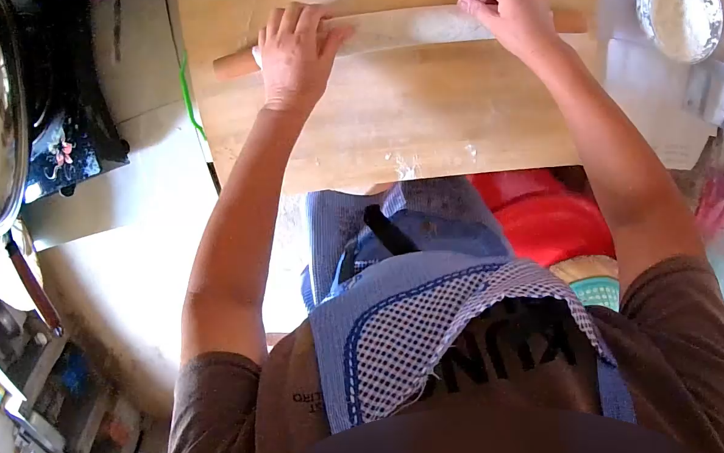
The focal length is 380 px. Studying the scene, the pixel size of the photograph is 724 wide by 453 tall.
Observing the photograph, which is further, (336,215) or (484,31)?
(336,215)

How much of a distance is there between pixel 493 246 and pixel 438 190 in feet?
0.612

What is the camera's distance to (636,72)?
42.4 centimetres

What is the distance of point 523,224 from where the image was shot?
0.878 meters

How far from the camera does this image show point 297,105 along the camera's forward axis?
0.367m

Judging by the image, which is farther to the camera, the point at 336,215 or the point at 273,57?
the point at 336,215

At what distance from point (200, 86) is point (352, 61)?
0.679 feet

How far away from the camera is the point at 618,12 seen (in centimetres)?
38.5

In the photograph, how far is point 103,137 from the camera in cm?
49.2

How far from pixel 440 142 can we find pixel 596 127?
0.753 feet

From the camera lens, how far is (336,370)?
0.239 meters

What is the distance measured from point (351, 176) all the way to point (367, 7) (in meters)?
0.235

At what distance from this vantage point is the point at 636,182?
27.5cm

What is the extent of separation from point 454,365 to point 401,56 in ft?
1.204

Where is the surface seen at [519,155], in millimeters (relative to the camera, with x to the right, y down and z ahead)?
(225, -104, 504)

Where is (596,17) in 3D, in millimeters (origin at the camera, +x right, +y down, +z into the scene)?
(312, -295, 386)

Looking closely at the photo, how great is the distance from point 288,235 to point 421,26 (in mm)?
1256

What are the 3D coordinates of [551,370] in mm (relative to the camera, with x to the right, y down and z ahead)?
(118, 94, 206)

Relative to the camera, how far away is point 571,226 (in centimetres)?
89.4

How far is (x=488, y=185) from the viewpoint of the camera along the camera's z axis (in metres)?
1.129
